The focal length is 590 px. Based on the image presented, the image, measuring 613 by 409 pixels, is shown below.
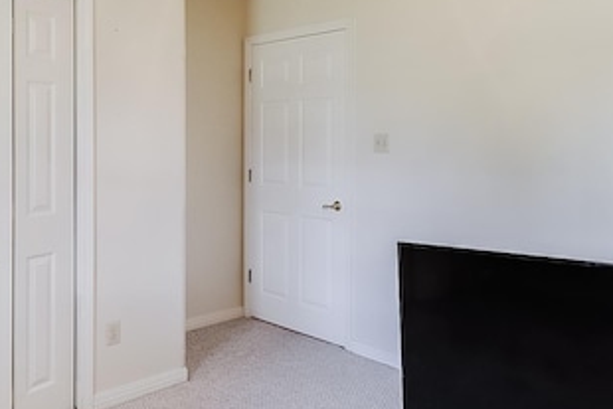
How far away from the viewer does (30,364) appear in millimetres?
2678

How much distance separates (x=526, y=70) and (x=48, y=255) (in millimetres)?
2391

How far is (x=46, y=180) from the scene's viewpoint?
266 centimetres

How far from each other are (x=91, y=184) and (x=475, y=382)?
6.19 ft

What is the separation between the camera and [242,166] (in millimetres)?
4283

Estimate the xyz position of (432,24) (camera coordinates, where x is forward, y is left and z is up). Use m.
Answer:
(3.12, -0.67, 0.97)

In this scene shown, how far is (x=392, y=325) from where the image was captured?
345cm

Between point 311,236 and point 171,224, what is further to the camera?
point 311,236

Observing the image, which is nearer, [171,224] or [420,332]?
[420,332]

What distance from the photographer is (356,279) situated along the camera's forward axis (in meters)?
3.62

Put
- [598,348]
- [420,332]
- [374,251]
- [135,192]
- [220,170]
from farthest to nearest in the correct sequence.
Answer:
[220,170] > [374,251] > [135,192] > [420,332] > [598,348]

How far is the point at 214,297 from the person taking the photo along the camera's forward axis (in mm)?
4241

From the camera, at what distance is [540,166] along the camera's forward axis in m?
2.80

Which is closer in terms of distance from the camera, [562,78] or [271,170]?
[562,78]

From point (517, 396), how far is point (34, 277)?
6.76 ft

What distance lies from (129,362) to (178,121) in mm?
1252

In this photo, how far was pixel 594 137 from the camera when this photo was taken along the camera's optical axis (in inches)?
104

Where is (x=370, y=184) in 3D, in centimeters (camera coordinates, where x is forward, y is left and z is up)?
(348, -37, 12)

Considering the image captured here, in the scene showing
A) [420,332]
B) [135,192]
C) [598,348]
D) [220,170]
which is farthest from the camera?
[220,170]

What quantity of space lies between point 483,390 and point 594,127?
4.06 ft

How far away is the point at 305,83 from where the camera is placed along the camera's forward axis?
12.4 ft

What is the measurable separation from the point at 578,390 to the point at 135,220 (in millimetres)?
2072

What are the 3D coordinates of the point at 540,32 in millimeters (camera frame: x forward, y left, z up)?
(2747, -1096, 813)
